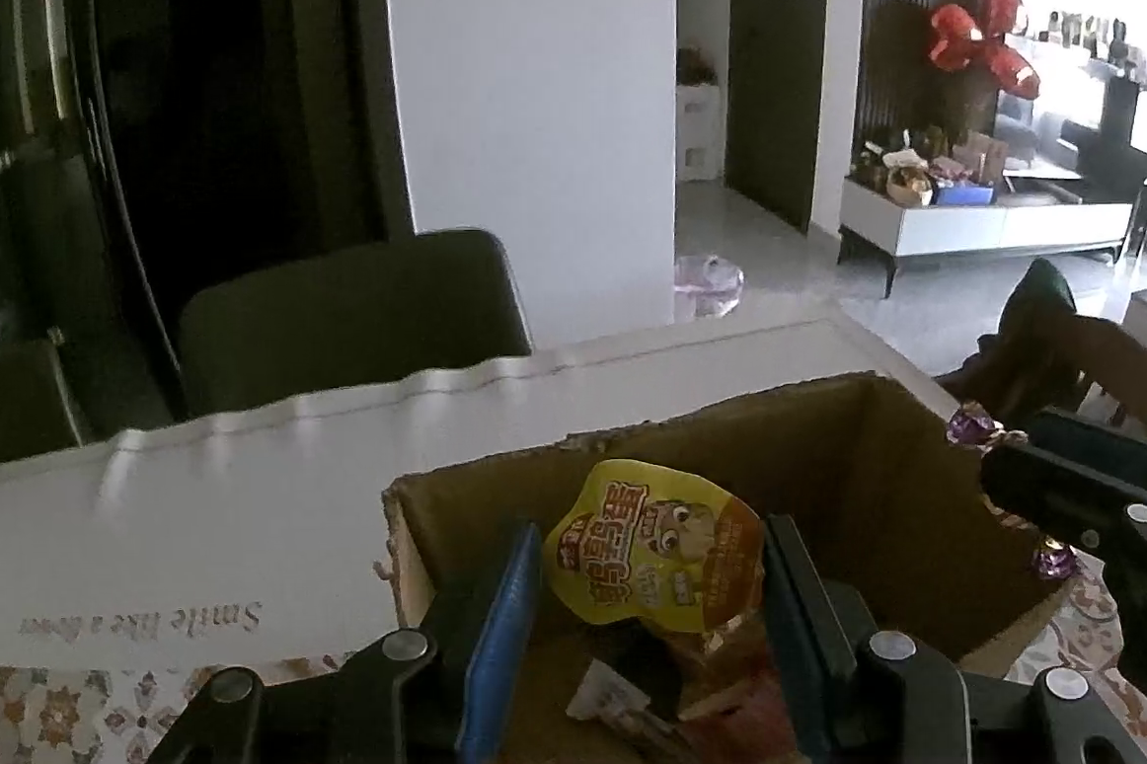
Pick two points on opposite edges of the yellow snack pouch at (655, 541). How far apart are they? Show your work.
True span: about 3.1 cm
Endpoints: (647, 619), (663, 468)
Span in the image = sqrt((663 - 647)^2 + (619 - 468)^2) = 152 px
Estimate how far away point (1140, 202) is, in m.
2.561
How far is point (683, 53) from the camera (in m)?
3.319
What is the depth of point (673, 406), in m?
0.516
